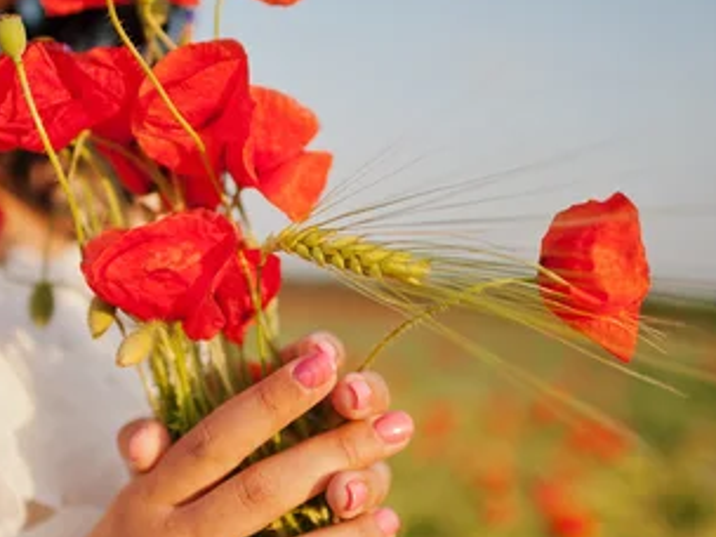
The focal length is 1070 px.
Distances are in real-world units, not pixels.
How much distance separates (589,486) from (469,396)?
3.40 meters

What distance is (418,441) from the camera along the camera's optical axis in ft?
14.3

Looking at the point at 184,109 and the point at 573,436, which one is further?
the point at 573,436

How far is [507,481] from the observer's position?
344 cm

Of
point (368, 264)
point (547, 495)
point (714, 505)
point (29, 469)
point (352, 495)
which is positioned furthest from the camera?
point (714, 505)

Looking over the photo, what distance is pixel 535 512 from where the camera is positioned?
154 inches

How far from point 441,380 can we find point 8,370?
7.35 meters

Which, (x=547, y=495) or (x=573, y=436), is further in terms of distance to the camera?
(x=573, y=436)

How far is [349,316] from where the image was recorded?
60.0 feet

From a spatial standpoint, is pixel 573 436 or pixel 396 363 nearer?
pixel 573 436

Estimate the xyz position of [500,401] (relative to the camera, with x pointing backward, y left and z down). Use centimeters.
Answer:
(-557, -72, 68)

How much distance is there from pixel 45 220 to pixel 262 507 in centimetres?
82

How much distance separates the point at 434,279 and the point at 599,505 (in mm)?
3070

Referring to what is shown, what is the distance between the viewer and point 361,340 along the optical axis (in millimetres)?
13496

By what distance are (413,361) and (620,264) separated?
9635mm

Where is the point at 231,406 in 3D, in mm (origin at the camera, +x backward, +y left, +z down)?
(-761, 91, 99)

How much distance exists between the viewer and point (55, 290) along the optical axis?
48.2 inches

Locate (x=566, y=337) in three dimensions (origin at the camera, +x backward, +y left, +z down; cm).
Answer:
(-68, -13, 4)

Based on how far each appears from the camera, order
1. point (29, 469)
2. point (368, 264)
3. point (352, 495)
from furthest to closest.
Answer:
point (29, 469), point (352, 495), point (368, 264)

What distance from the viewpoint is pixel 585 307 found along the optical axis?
2.22 feet

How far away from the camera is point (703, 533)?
137 inches

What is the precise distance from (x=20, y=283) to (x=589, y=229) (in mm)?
768

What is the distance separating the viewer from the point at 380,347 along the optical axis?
0.74m
